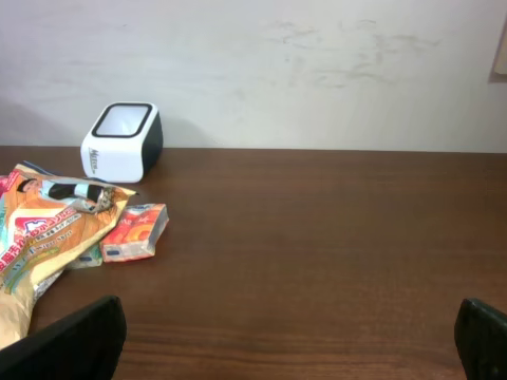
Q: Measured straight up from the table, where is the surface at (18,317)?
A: 2.6 cm
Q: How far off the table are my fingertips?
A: 17.2 cm
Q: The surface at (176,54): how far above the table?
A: 16.3 cm
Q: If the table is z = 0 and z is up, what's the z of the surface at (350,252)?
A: 0.0 cm
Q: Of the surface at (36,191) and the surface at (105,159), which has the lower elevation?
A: the surface at (105,159)
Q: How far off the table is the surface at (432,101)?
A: 9.2 cm
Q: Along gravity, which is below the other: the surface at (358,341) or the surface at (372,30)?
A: the surface at (358,341)
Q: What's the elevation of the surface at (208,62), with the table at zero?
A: 15.1 cm
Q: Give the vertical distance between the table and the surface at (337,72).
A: 13.7 cm
